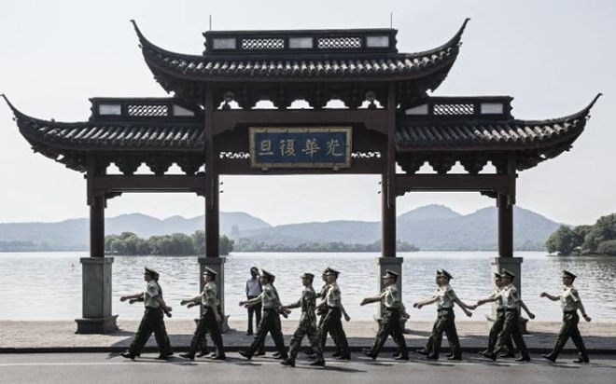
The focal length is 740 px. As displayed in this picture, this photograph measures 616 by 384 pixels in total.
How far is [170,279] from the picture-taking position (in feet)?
216

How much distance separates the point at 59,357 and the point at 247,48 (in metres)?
8.87

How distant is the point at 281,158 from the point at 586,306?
2604 centimetres

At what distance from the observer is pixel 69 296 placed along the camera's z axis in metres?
46.7

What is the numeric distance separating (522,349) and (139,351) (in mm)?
7432

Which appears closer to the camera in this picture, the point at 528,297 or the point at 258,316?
the point at 258,316

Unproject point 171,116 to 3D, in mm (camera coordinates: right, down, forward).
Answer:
(-3487, -1916, 18828)

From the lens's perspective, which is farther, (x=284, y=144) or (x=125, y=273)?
(x=125, y=273)

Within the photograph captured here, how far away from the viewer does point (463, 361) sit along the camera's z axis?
14211mm

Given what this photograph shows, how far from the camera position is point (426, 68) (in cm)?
1772

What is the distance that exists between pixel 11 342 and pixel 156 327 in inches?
153

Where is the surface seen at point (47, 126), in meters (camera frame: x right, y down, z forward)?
(-6.55, -1.65, 18.53)

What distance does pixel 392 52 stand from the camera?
18859 mm

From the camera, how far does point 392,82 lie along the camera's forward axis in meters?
18.1

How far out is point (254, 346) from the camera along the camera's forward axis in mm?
14328

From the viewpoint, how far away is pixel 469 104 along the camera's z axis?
1872 centimetres

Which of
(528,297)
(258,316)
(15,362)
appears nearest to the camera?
(15,362)

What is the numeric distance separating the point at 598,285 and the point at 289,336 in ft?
139

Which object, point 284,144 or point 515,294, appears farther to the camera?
point 284,144

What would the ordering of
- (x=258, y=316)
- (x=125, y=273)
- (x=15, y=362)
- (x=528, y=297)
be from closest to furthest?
(x=15, y=362) → (x=258, y=316) → (x=528, y=297) → (x=125, y=273)

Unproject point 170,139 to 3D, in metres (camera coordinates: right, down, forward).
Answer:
(-3.33, -1.27, 17.84)

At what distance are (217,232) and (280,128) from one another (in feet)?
9.83

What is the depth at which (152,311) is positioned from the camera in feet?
47.3
